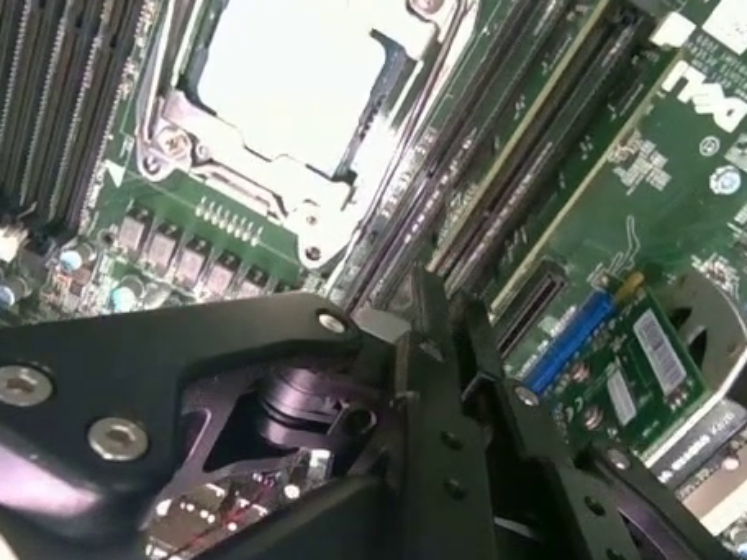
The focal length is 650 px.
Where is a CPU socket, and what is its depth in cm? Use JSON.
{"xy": [312, 69], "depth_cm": 17.4}
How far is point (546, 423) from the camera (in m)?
0.13
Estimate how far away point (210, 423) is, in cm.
9.7
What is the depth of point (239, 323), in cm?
10.3
